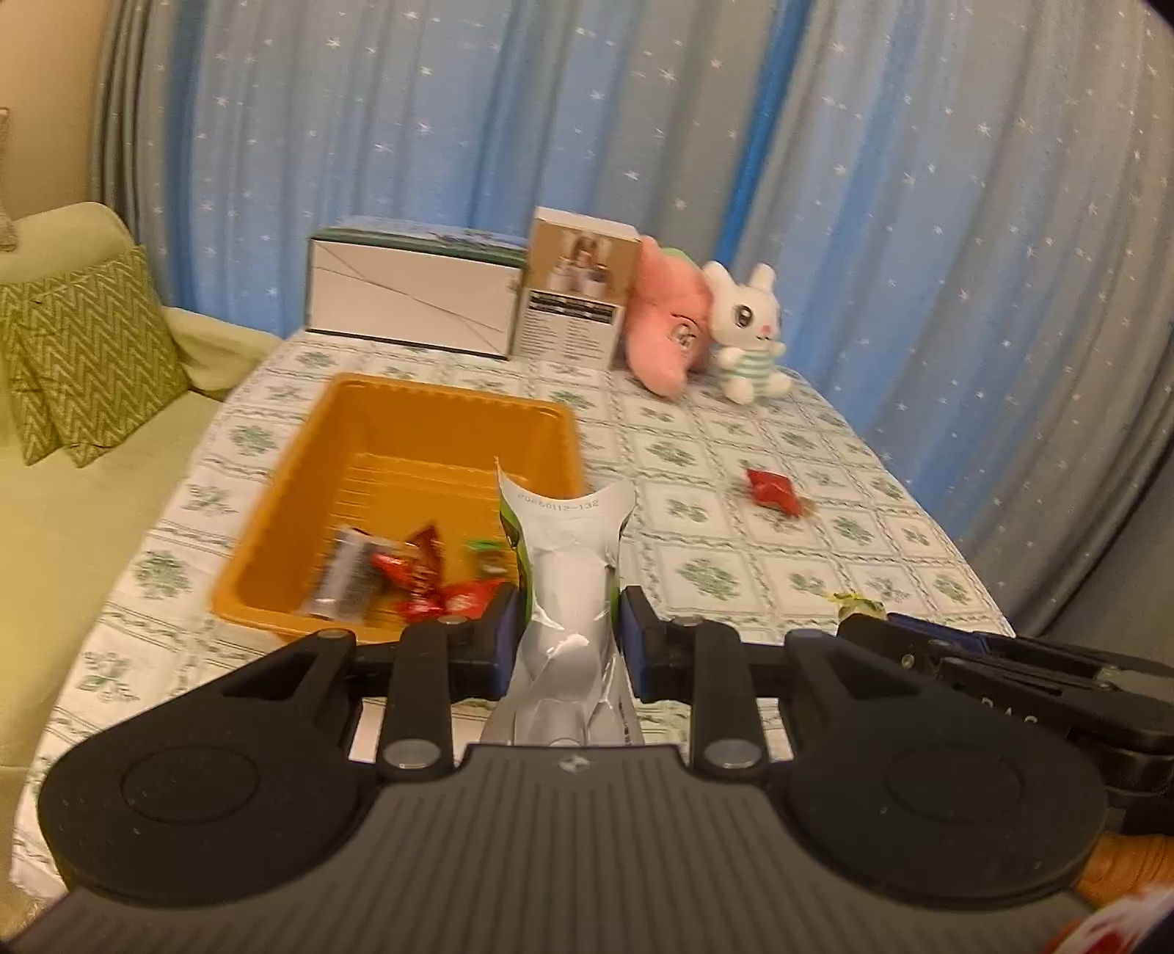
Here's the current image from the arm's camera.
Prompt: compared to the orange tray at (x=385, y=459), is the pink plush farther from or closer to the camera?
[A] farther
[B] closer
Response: [A]

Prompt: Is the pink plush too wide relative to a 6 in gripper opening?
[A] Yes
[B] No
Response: [B]

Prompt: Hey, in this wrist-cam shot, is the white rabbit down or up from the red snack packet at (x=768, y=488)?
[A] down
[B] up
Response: [B]

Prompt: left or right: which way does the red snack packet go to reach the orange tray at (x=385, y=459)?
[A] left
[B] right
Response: [A]

